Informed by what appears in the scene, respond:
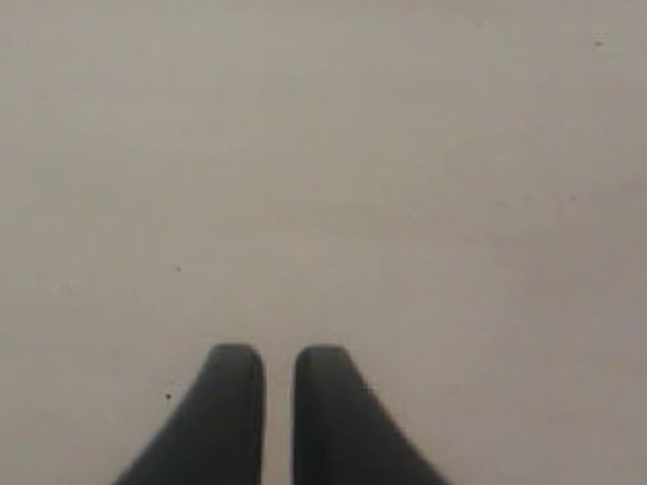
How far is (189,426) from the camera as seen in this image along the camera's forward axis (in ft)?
0.304

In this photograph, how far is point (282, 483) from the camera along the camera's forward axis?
33.2cm

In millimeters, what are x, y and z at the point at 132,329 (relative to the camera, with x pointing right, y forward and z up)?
(-75, 395, -34)

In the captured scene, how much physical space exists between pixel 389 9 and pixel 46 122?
0.710 ft

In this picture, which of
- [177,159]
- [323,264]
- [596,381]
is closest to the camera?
[596,381]

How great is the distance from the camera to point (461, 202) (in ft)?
1.465

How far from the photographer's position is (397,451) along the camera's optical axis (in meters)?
0.092

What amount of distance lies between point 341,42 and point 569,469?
317mm

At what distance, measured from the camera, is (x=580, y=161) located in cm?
46.4

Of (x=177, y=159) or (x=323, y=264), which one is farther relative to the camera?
(x=177, y=159)

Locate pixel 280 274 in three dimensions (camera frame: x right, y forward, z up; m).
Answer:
(-0.018, 0.416, -0.013)

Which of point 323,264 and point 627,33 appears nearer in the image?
point 323,264

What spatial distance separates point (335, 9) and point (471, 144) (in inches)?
6.79

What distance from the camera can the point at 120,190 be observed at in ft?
1.551

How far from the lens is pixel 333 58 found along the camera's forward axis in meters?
0.562

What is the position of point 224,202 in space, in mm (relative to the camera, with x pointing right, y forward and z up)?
(-45, 459, 18)

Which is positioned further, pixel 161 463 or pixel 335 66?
pixel 335 66

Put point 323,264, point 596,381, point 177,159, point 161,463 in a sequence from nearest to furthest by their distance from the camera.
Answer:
1. point 161,463
2. point 596,381
3. point 323,264
4. point 177,159

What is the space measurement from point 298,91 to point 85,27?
0.544ft

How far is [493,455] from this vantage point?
0.337 metres

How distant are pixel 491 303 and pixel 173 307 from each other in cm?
12.5

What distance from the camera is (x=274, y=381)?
1.211 feet

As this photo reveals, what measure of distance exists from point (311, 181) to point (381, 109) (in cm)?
7.1
